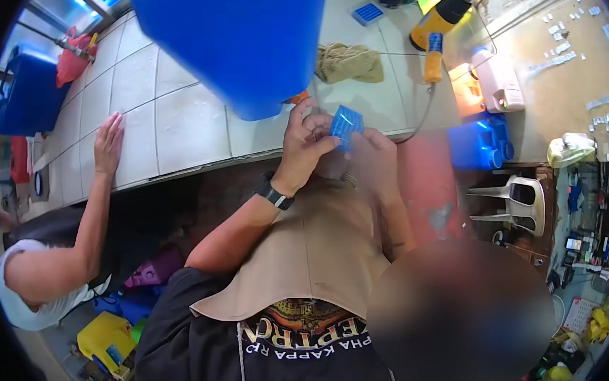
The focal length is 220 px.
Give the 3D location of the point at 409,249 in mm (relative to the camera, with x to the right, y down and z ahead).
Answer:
(191, 111, 358)

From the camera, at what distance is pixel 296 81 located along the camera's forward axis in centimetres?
35.1

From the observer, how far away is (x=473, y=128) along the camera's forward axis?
1043 millimetres

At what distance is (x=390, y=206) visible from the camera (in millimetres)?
354

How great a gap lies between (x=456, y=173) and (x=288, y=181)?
161.1cm

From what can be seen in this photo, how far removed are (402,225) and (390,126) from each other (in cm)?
23.2

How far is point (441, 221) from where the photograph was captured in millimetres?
1462

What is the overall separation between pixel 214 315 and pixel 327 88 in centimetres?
46.3

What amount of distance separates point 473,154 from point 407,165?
488mm

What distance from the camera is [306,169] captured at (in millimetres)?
327

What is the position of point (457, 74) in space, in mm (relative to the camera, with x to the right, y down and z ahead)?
(1053, -798, 1078)

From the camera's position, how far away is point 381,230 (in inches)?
15.09

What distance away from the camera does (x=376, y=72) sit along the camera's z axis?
1.357ft

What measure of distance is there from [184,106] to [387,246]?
543 mm

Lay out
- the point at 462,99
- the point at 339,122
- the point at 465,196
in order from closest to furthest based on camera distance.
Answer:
1. the point at 339,122
2. the point at 462,99
3. the point at 465,196

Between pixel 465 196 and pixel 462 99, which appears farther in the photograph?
pixel 465 196

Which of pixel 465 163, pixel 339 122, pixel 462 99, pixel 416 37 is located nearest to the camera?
pixel 339 122

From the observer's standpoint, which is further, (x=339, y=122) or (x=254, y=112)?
(x=254, y=112)

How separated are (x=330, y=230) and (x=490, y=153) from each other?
1.311 metres

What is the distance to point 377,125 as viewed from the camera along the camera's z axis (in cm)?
46.0

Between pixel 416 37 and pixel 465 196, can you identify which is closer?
pixel 416 37

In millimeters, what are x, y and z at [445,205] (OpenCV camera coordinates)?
(1096, 127, 1452)

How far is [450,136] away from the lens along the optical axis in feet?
4.108
